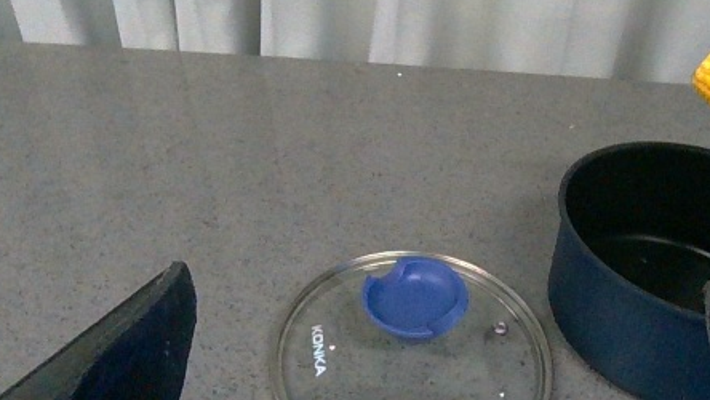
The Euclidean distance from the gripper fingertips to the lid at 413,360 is 0.302 metres.
